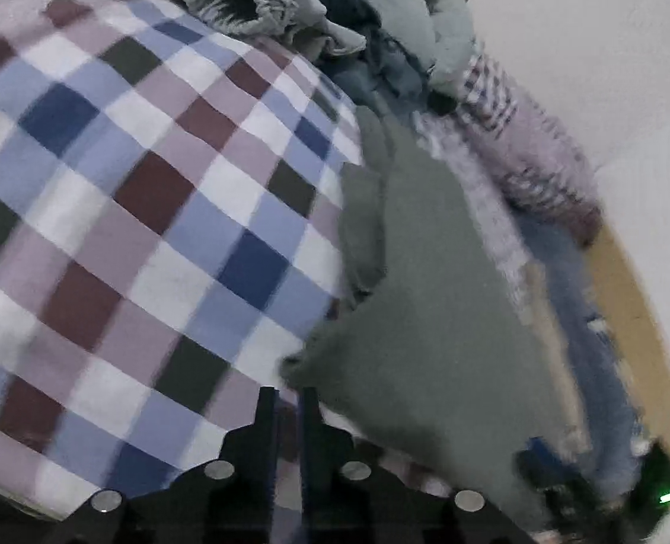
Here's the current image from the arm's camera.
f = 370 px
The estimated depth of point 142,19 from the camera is 13.6 cm.
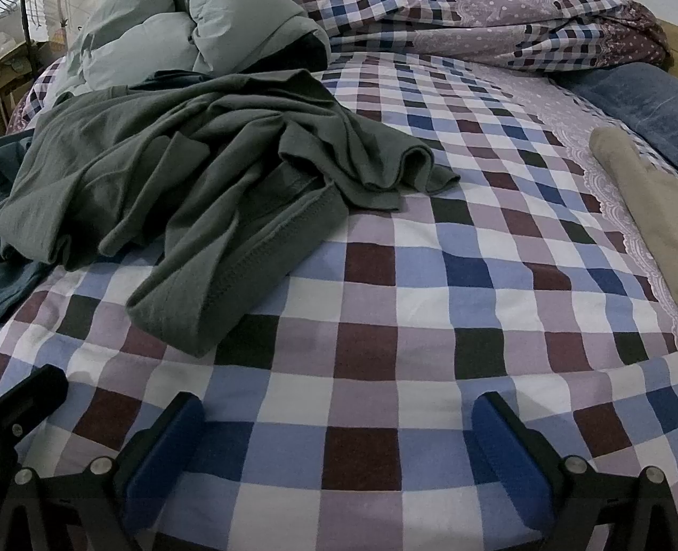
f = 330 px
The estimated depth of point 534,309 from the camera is 14.0 cm.
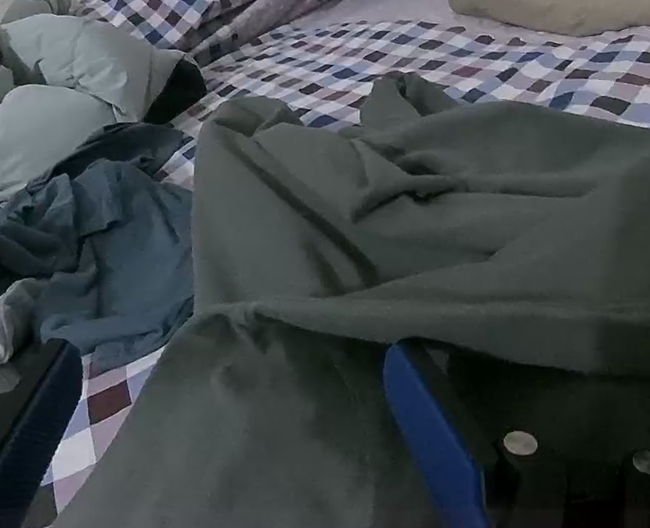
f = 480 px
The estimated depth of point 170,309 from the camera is 25.5 cm.
